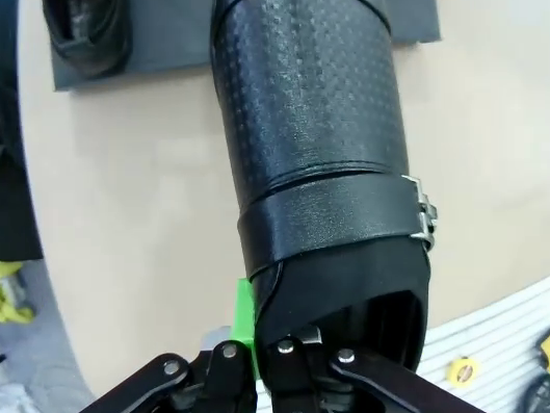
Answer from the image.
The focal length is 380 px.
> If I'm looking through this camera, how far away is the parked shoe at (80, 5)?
11.3 in
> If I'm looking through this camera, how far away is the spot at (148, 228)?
16.0 in
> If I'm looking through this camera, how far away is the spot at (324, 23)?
4.5 in
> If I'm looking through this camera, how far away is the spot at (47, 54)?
14.9 in
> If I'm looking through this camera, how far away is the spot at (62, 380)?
49.5 in
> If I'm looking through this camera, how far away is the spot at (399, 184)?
4.4 in
